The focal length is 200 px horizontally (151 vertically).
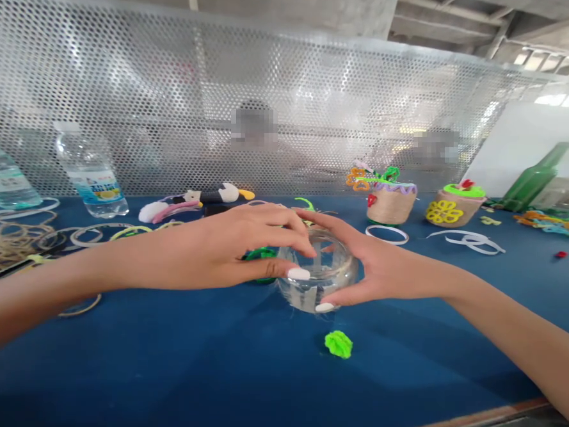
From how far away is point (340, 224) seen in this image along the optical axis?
182 millimetres

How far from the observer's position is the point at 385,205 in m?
0.443

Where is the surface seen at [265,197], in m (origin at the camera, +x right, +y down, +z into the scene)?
(-0.057, -0.065, 0.628)

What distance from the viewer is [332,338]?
0.197 meters

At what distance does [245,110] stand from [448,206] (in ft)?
3.839

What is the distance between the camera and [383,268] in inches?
6.40

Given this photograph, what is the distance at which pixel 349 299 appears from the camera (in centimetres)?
16.7

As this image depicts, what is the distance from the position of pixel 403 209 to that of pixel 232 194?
0.436 meters

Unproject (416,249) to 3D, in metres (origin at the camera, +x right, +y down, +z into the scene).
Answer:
(0.262, 0.093, 0.390)

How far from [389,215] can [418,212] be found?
19.5 cm

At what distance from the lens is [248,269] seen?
13.5cm

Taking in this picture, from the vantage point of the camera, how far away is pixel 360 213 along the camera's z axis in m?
0.556

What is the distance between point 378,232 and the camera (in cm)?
44.5

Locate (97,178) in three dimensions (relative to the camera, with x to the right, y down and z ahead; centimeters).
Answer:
(-36.3, -9.1, 40.9)

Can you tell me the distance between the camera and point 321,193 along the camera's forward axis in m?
0.691
